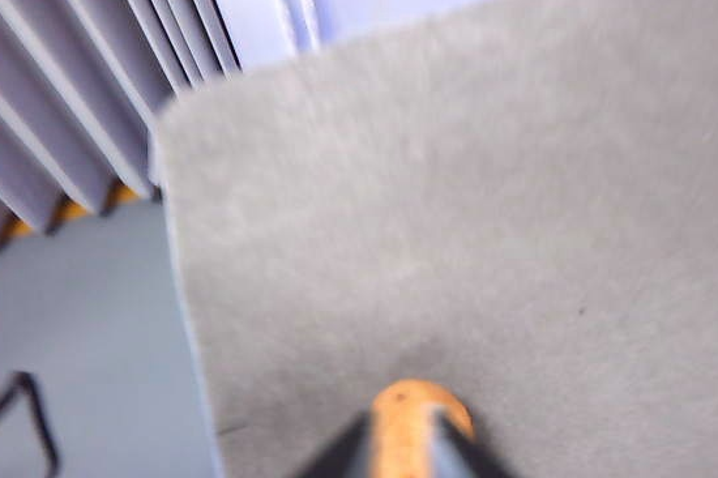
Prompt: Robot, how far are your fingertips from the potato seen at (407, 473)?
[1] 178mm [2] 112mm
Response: 1

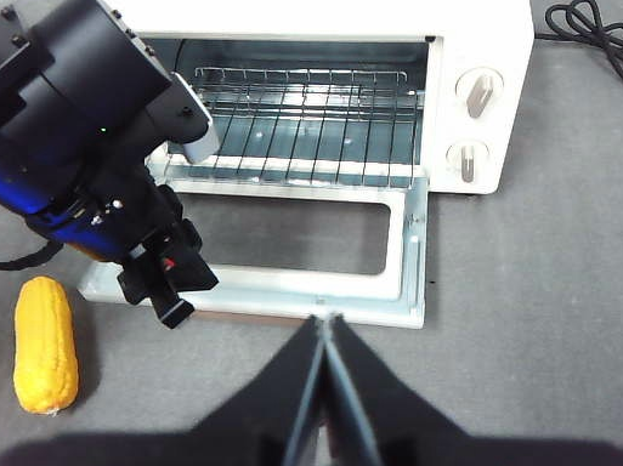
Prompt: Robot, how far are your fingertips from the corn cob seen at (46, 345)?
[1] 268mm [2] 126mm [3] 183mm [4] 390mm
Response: 4

